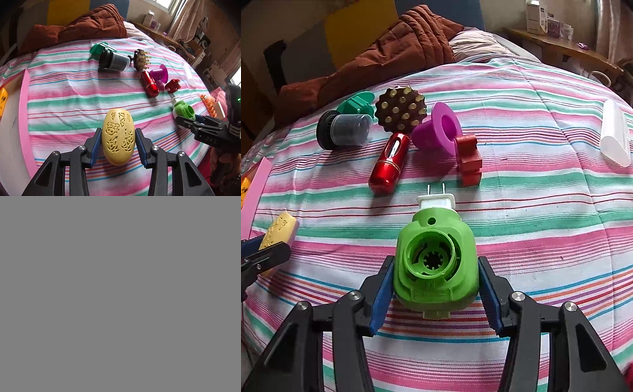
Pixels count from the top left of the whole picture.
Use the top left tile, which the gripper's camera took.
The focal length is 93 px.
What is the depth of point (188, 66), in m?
0.356
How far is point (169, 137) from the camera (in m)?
0.156
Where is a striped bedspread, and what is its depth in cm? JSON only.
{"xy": [63, 96], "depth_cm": 14.7}
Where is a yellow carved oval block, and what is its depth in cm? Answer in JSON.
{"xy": [117, 137], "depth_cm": 9.8}
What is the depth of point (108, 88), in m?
0.184
